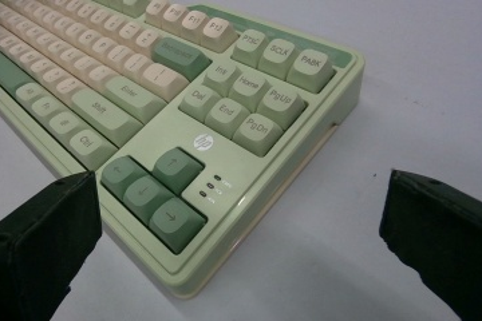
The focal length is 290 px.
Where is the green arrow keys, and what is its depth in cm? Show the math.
Pixel: (153, 190)
Endpoints: (137, 215), (192, 158)
Size in pixels = sqrt((192 - 137)**2 + (215 - 158)**2) = 79 px
True size ~ 3.5 cm
Depth = focal length * true size / size in pixels = 290 * 3.5 / 79 = 12.8 cm
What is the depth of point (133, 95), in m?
0.165
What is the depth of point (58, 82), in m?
0.186
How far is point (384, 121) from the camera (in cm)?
16.5
